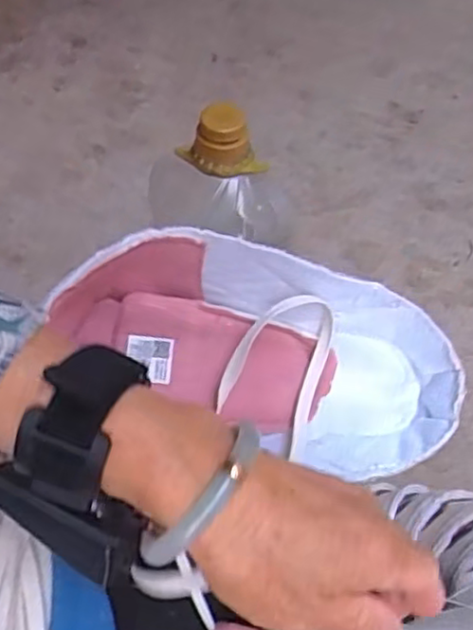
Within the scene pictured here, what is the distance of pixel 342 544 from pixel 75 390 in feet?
0.38

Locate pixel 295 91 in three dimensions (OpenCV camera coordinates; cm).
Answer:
(10.5, -39.5, 122.6)

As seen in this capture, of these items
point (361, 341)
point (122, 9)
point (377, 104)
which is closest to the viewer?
point (361, 341)

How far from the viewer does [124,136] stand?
43.85 inches

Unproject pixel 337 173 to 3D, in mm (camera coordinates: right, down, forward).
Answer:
(164, -226, 1103)

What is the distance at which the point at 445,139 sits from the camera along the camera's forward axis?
1142 millimetres

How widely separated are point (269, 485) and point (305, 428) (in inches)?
4.51

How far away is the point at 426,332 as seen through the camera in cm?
37.7

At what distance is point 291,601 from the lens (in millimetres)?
254

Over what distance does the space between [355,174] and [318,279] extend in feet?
2.53

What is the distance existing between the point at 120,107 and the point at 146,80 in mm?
80

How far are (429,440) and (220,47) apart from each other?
1051mm

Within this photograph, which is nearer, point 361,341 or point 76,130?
point 361,341

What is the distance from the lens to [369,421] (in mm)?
374

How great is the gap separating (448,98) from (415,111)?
0.07 metres

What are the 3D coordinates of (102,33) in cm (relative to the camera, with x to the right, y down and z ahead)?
(-24.4, -51.5, 129.1)

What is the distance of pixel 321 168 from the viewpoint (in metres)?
1.11

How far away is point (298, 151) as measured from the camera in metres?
1.14

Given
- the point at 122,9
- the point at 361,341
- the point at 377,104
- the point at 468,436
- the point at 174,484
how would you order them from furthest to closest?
the point at 122,9 → the point at 377,104 → the point at 468,436 → the point at 361,341 → the point at 174,484

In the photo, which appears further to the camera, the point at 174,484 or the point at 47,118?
the point at 47,118

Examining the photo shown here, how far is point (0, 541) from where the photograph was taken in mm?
334

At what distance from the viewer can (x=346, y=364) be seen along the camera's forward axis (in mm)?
392
